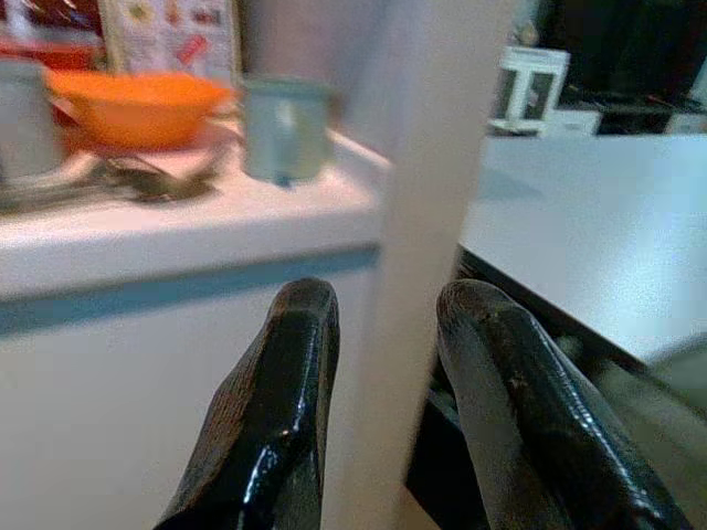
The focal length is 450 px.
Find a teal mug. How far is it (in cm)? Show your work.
Pixel: (285, 110)
Endpoints: (245, 130), (326, 130)
Size in pixels = 326 - 245 = 81 px
Actual size ≈ 6.9 cm
Depth = focal length × actual size / size in pixels = 450 × 6.9 / 81 = 38.3 cm
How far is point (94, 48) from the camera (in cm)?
51.2
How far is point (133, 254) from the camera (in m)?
0.29
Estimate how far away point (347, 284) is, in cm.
40.1
